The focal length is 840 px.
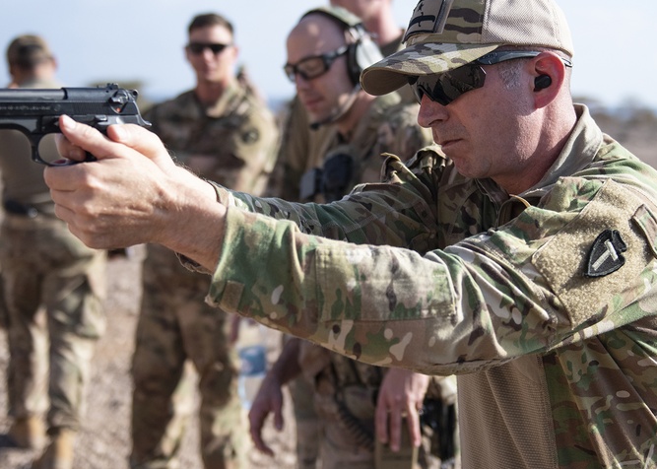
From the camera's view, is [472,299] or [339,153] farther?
[339,153]

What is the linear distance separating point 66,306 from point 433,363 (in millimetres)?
4253

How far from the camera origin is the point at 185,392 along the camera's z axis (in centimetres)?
492

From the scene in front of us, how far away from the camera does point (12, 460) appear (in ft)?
17.5

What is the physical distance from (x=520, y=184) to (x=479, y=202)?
0.16 meters

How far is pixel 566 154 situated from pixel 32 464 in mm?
4251

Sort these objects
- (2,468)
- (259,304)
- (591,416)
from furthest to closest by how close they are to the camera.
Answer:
(2,468) > (591,416) > (259,304)

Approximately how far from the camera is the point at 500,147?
1974mm

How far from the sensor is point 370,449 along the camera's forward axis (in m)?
3.28

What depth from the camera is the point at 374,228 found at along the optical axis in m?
2.20

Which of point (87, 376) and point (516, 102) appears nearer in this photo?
point (516, 102)

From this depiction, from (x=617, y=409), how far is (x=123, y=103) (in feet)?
4.49

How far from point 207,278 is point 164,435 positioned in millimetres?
939

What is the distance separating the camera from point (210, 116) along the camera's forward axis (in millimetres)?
5002

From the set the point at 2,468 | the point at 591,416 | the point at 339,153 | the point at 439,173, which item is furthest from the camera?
the point at 2,468

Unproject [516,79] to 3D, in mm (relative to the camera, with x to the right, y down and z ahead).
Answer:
(429, -355, 1938)

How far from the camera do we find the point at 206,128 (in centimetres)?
500

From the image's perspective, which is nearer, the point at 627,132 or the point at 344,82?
the point at 344,82

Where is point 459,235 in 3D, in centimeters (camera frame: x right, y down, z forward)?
(35, 0, 226)

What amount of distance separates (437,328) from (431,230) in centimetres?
83

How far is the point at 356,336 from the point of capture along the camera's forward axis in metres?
1.54

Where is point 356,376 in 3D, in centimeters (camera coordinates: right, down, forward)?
(11, 57, 343)

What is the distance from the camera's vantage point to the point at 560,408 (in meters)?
1.91
